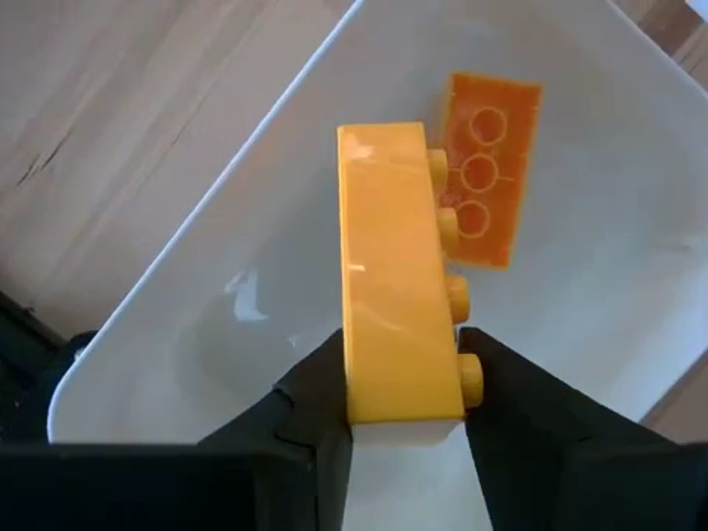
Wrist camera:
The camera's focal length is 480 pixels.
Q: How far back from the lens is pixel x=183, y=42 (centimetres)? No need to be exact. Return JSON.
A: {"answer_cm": 19}
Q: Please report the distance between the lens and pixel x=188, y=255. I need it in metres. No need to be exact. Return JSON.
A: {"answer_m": 0.20}
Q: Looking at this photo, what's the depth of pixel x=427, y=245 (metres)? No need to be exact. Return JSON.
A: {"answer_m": 0.09}
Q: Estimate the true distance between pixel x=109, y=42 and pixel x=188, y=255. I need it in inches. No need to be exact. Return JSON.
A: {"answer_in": 3}
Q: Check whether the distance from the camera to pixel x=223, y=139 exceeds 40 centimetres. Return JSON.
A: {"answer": false}
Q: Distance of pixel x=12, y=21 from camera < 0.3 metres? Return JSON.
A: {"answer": true}
